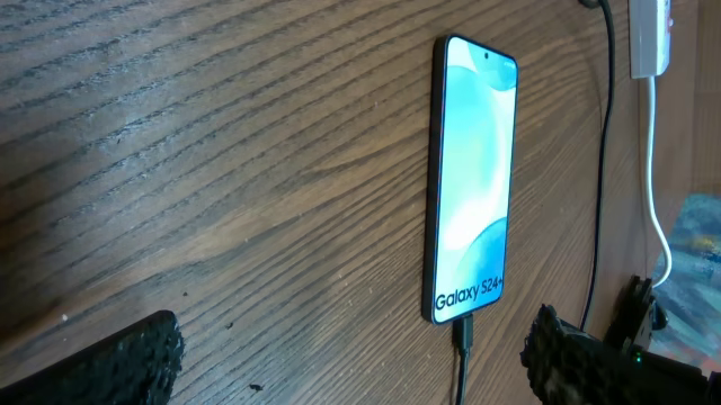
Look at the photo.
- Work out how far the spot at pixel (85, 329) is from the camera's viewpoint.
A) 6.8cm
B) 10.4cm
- B
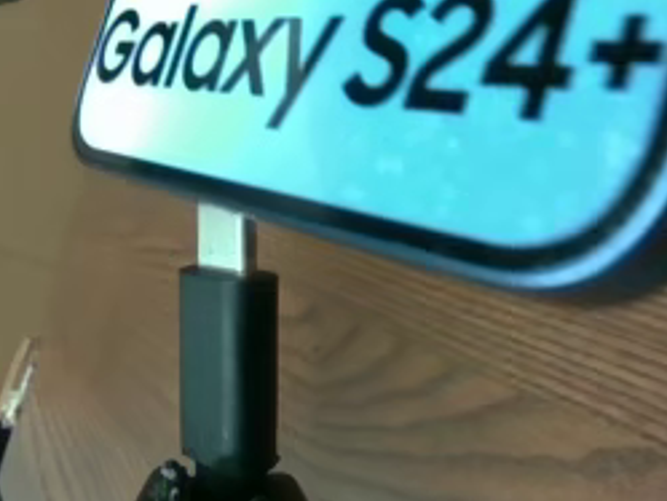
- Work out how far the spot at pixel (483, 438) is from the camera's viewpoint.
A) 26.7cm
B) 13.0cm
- A
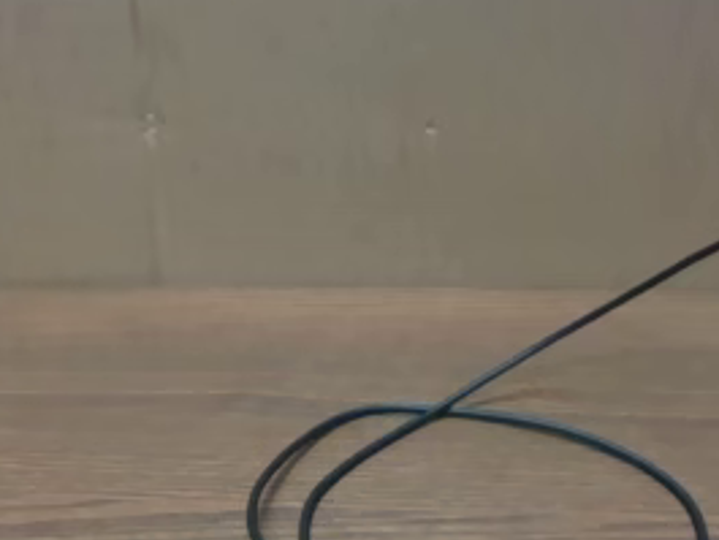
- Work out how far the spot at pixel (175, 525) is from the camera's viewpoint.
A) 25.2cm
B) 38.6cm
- B
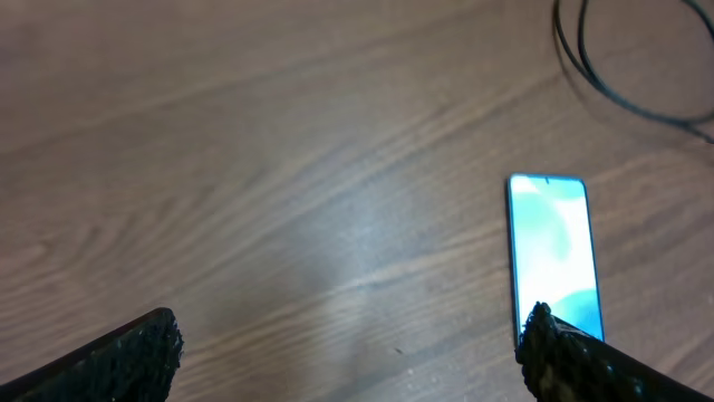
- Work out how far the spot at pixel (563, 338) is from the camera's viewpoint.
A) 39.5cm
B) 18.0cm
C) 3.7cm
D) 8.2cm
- D
